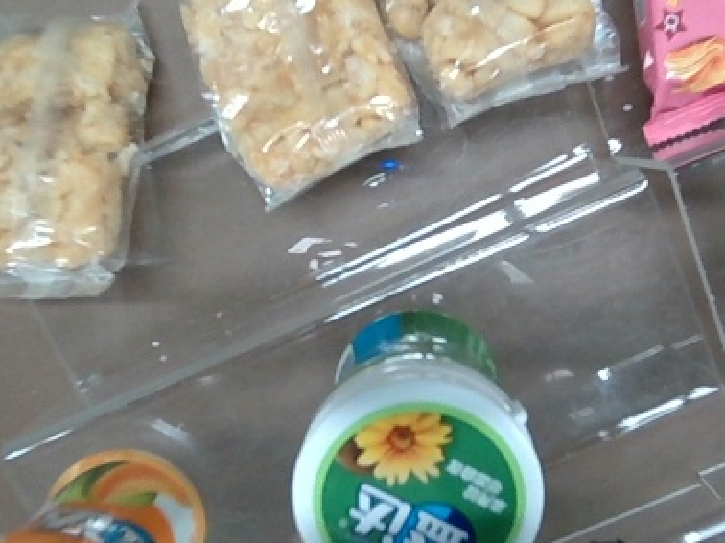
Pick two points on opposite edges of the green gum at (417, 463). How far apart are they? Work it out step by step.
Actual size ~ 5.4 cm
Opposite edges: (316, 416), (542, 521)
Size in the image = sqrt((542 - 316)**2 + (521 - 416)**2) = 249 px
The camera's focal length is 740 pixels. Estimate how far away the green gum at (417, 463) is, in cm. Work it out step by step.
Depth = focal length * actual size / size in the image = 740 * 5.4 / 249 = 16.0 cm
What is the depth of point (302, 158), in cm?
26.4
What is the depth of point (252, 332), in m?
0.325
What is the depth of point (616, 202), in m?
0.316
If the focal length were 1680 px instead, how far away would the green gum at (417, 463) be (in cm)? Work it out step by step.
Depth = focal length * actual size / size in the image = 1680 * 5.4 / 249 = 36.4 cm
